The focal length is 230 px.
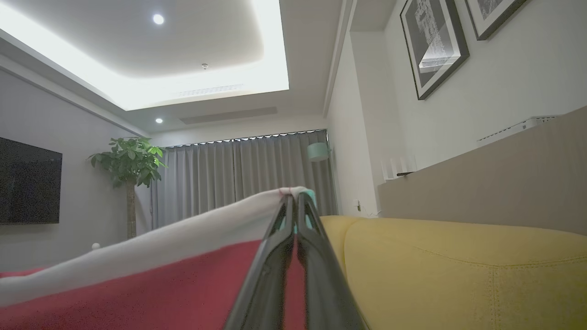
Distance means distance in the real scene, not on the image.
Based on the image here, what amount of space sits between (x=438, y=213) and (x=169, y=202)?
3786 mm

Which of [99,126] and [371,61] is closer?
[371,61]

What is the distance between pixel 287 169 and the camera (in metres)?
3.65

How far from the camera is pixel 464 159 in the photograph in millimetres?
712

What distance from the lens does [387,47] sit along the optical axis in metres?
1.74

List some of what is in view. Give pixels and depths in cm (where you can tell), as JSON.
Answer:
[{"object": "small round ceiling light", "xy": [157, 18], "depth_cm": 188.4}, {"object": "yellow sofa", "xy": [458, 265], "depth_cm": 36.9}, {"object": "dark screen", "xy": [28, 183]}, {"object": "leafy green plant", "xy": [128, 160], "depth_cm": 278.3}]

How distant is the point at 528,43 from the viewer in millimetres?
686

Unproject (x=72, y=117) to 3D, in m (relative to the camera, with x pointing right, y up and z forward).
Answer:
(-2.492, 0.743, 2.447)

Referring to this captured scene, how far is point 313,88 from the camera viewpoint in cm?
296.8

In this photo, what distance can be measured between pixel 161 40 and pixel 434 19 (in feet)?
7.51

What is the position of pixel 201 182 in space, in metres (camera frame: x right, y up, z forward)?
(-1.508, 0.019, 3.674)

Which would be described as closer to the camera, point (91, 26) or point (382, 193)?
point (382, 193)

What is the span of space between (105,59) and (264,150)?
2209mm

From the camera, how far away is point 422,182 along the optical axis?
99.1 centimetres

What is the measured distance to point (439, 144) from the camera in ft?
4.02

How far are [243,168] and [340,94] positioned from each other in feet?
6.43

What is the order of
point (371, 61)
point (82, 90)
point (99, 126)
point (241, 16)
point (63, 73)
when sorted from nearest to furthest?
point (371, 61) → point (241, 16) → point (63, 73) → point (82, 90) → point (99, 126)

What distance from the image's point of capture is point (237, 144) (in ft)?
12.30
